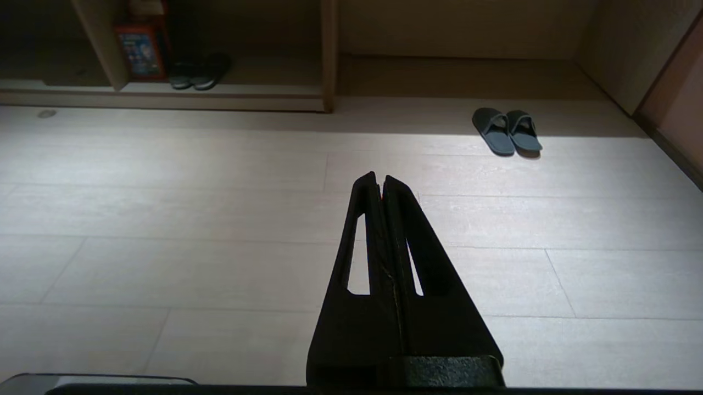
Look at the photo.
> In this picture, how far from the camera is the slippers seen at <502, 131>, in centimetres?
About 129.4 cm.
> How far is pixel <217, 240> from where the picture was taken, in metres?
About 0.940 m.
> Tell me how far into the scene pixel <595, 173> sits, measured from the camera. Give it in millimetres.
About 1165 mm.
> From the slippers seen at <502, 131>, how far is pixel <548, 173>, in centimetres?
About 23.1 cm.
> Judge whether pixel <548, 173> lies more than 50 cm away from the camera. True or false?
True.
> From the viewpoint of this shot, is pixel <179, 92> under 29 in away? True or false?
False.
